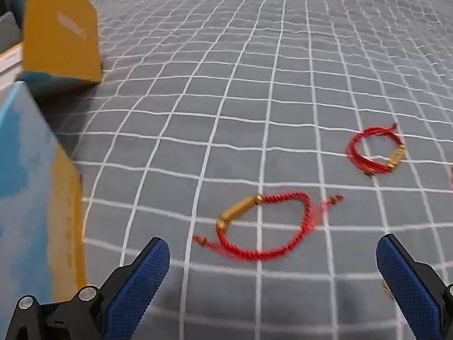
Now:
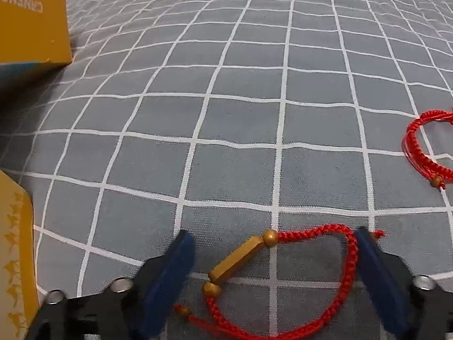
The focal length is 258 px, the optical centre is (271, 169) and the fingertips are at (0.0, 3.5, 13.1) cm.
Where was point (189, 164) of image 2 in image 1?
[206, 157]
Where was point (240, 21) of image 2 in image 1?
[238, 63]
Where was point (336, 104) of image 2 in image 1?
[302, 124]
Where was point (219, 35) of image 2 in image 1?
[223, 73]
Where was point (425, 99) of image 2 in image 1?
[370, 120]
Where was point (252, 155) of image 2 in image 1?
[247, 153]
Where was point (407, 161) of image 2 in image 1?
[348, 159]
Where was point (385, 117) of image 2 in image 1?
[336, 132]
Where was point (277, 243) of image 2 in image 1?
[262, 202]
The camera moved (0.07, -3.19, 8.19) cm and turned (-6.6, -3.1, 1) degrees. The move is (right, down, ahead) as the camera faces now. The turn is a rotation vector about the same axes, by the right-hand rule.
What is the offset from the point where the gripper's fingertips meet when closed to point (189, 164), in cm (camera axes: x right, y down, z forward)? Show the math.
Match in image 1: (206, 157)
Lens distortion: small
Corrected for the turn = (206, 157) rotated by (6.6, 3.1, -1) degrees = (220, 128)
Disparity in y = 128 − 164 = -36 px
Pixels from centre = 128 − 169 = -41 px
Depth = (focal length × move down − pixels from centre × move ahead) / disparity = (258 × (-3.19) − (-41) × 8.19) / (-36) = (-823.02 − (-335.79)) / (-36) = -487.23 / (-36) = 13.5 cm
Right of the camera ≈ -4.5 cm
Down from the camera ≈ -0.3 cm
From the fingertips = (right, down, depth) − fingertips = (-4.5, -0.3, 13.5) − (0.0, 3.5, 13.1) = (-4.5, -3.8, 0.4) cm
Between the fingers? no
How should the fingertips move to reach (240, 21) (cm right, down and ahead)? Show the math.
Match in image 1: (238, 63)
Lens distortion: too large to triangulate
Depth by eye ≈ 22.6 cm
Right of the camera ≈ -3.1 cm
Down from the camera ≈ -14.8 cm
From the fingertips = (right, down, depth) − fingertips = (-3.1, -14.8, 22.6) − (0.0, 3.5, 13.1) = (-3.1, -18.3, 9.5) cm
Between the fingers? no
